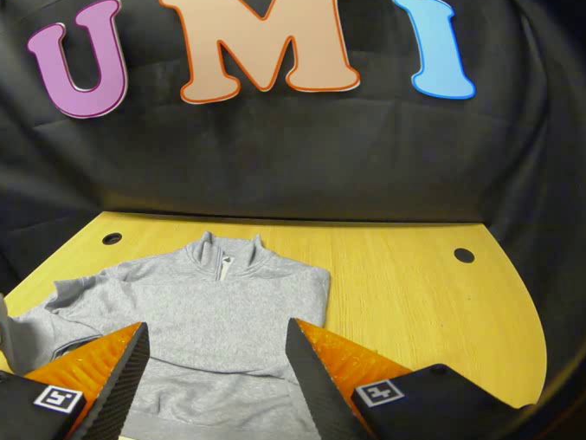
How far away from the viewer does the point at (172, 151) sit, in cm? Roughly 55.4 cm.
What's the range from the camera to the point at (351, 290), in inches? Roughly 18.7 in.
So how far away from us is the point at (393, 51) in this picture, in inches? Roughly 18.1 in.
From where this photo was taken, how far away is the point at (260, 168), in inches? Roughly 23.0 in.
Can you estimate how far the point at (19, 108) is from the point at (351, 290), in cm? Roughly 91.2 cm.
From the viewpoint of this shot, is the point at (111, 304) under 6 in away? No.
